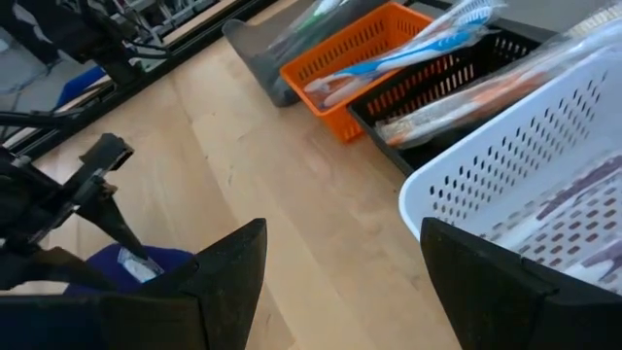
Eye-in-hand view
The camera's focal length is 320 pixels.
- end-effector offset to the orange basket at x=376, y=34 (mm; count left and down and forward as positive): -64, -83, 308
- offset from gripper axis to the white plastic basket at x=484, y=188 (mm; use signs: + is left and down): -106, 26
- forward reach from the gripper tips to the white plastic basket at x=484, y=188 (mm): 101
